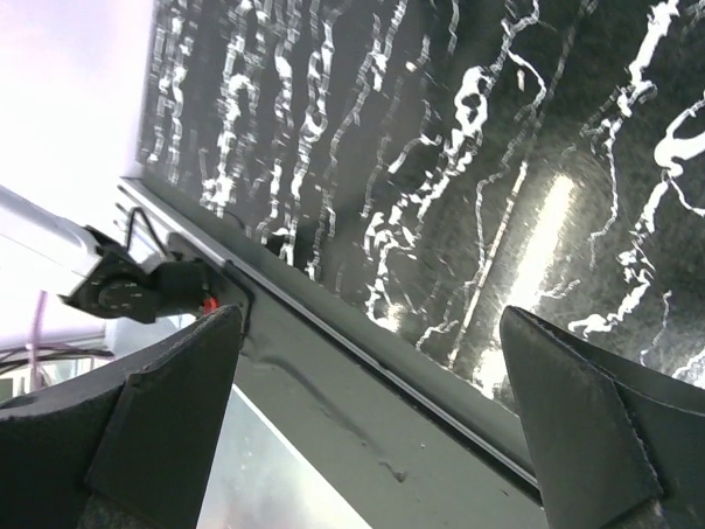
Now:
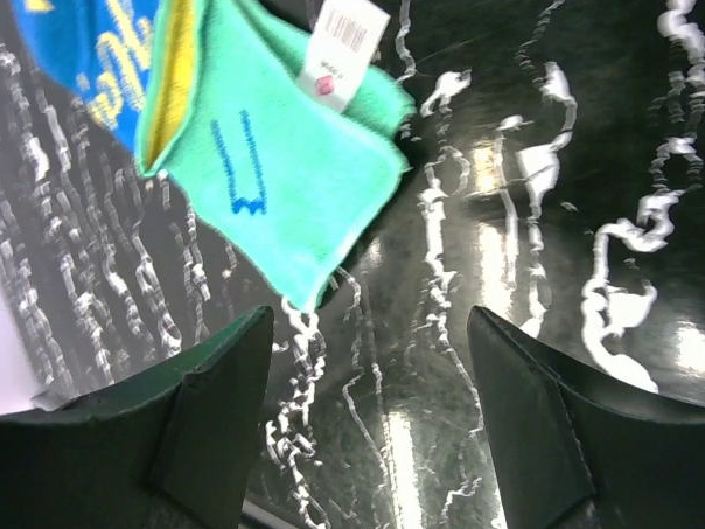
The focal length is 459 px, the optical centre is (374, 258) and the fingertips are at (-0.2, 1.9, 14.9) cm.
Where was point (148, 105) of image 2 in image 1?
out of view
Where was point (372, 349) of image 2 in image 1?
[528, 149]
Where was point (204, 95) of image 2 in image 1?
out of view
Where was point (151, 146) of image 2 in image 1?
out of view
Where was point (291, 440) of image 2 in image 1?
[392, 233]
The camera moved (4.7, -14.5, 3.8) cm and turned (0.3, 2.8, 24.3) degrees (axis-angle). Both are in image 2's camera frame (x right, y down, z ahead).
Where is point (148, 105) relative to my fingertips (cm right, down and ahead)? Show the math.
Same point in image 1: out of view, so can't triangulate
Depth by eye ≈ 25.8 cm
Right of the camera ≈ -12.9 cm
Down from the camera ≈ -8.7 cm
Offset = (right, down, depth) − fingertips = (-12.9, -8.7, 25.8) − (-0.2, 1.9, 14.9) = (-12.7, -10.6, 10.9) cm
Between the fingers? no
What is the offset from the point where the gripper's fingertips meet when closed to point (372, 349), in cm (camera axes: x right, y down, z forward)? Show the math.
Same point in image 1: (528, 149)
Lens distortion: small
With the camera's turn undone = (528, 149) rotated by (-0.3, -2.8, -24.3) degrees = (447, 104)
Shift in y = 104 − 349 = -245 px
Pixels from centre = 104 − 258 = -154 px
Depth = (focal length × move down − pixels from centre × move ahead) ÷ shift = (459 × (-14.5) − (-154) × 3.8) ÷ (-245) = (-6655.5 − (-585.2)) ÷ (-245) = -6070.3 ÷ (-245) = 24.8 cm
Right of the camera = (x − centre x) × depth ÷ focal length = (372 − 374) × 24.8 ÷ 459 = -0.1 cm
Down from the camera = (y − centre y) × depth ÷ focal length = (349 − 258) × 24.8 ÷ 459 = 4.9 cm
Offset = (right, down, depth) − fingertips = (-0.1, 4.9, 24.8) − (-0.2, 1.9, 14.9) = (0.1, 3.0, 9.9) cm
Between the fingers? no
